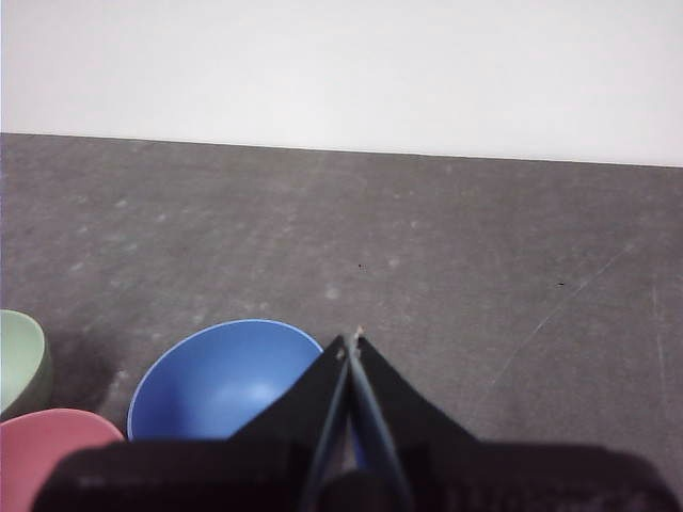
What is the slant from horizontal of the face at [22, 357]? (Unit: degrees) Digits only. 56
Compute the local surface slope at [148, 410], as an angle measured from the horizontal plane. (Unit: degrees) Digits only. 70
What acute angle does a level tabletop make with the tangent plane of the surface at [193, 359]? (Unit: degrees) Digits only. 71
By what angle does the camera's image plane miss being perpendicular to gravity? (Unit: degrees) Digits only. 51
